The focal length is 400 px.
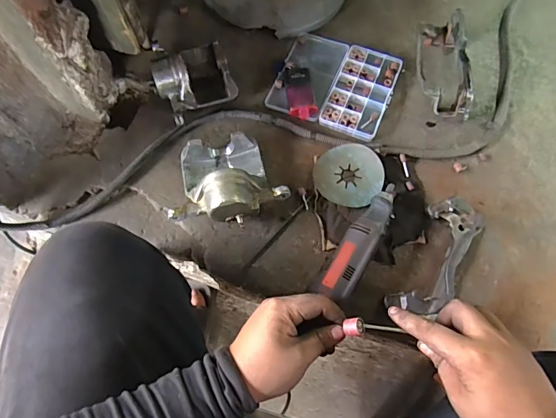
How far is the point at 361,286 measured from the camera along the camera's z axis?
56.3 centimetres

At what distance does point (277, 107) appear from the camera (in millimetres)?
695

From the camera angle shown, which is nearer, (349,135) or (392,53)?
(349,135)

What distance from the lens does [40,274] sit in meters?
0.35

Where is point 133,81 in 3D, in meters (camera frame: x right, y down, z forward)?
(-0.264, -0.232, 0.725)

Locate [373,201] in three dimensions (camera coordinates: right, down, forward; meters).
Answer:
(0.141, -0.011, 0.589)

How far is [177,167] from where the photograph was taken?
2.134 feet

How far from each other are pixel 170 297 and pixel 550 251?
1.823 ft

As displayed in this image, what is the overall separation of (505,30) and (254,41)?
1.550 ft

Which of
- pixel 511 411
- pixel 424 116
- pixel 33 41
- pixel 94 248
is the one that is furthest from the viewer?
pixel 424 116

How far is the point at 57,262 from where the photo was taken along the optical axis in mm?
347

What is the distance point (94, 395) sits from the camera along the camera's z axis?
32.2 cm

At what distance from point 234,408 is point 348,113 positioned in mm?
506

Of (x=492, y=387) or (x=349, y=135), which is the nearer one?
(x=492, y=387)

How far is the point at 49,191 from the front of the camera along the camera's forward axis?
2.094 ft

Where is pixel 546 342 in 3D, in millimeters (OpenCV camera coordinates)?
(372, 185, 552)

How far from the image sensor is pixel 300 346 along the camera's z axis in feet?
1.06

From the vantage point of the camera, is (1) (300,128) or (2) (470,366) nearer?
(2) (470,366)

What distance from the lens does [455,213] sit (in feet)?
1.89

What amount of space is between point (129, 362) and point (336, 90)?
1.758 ft

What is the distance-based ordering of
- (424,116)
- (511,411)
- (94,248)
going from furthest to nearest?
(424,116) → (94,248) → (511,411)

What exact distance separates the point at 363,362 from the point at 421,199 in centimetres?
33.6

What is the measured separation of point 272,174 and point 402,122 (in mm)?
247
